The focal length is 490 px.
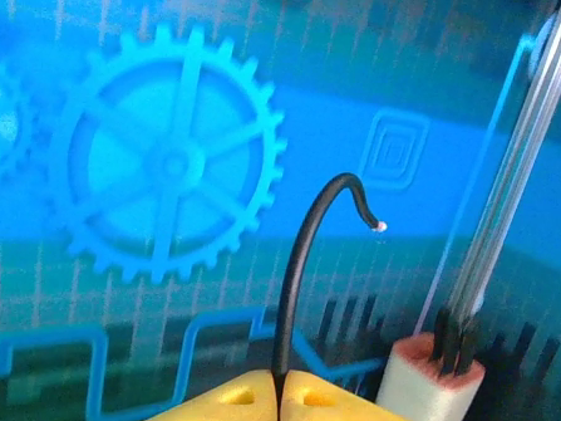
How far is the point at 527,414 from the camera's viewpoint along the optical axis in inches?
32.82

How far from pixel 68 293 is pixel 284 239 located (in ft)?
0.92

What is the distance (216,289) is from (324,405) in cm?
56.5

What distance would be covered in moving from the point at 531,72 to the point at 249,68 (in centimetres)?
53.5

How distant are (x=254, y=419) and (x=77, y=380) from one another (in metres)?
0.57

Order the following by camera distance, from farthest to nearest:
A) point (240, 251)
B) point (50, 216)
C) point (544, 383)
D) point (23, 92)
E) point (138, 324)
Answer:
1. point (544, 383)
2. point (240, 251)
3. point (138, 324)
4. point (50, 216)
5. point (23, 92)

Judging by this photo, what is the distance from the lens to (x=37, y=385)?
541 mm

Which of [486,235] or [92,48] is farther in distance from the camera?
[486,235]

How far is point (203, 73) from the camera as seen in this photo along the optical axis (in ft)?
1.71

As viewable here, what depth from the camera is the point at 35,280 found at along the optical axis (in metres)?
0.50

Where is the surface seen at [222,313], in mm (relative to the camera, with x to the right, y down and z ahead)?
(-77, 138, 652)

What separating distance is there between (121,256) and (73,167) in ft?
0.38

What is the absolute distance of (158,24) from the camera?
479 mm

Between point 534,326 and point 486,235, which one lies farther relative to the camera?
point 486,235

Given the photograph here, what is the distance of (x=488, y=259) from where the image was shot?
888 millimetres

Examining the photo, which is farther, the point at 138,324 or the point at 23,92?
the point at 138,324

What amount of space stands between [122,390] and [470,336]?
1.741 ft

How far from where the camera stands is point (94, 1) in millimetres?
441

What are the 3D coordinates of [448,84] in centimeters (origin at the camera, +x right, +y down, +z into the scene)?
(24.8, -18.5, 72.7)

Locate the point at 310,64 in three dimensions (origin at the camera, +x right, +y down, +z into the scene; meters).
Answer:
(0.036, -0.174, 0.589)

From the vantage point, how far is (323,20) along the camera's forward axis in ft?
1.90

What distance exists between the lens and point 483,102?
2.568 ft

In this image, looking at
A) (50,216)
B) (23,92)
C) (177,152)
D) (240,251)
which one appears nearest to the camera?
(23,92)
